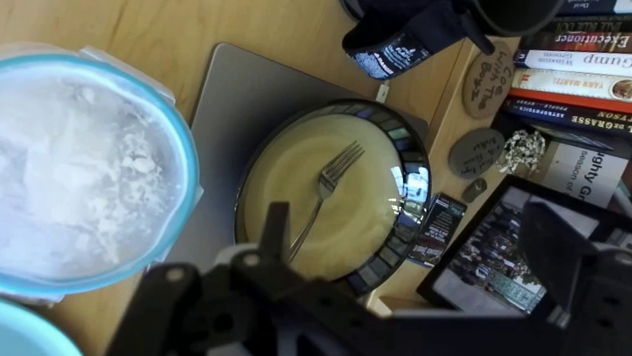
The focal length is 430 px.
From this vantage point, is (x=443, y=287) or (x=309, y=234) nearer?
(x=309, y=234)

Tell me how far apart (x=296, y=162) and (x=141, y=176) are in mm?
145

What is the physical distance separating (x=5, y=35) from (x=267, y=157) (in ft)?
0.683

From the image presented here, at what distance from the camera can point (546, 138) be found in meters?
0.561

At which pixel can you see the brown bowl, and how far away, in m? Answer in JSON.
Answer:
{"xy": [367, 214], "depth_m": 0.450}

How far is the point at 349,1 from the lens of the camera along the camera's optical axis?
1.235 ft

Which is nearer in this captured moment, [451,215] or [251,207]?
[251,207]

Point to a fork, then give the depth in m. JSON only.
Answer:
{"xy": [329, 183], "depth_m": 0.419}

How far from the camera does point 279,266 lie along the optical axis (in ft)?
0.373

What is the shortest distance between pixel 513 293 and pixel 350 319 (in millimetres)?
452

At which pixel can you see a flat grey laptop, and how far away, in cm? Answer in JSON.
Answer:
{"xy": [227, 110], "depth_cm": 37.7}

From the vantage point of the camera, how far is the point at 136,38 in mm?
335

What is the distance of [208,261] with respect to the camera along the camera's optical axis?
0.412 m

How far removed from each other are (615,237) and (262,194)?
368 millimetres

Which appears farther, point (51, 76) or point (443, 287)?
point (443, 287)

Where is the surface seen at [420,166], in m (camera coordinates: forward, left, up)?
(0.421, -0.104, 0.012)

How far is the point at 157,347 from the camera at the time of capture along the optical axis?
0.279 feet

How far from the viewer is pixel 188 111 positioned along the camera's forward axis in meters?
0.370

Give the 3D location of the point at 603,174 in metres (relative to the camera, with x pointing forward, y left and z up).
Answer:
(0.531, -0.362, 0.004)

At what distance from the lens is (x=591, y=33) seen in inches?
16.83
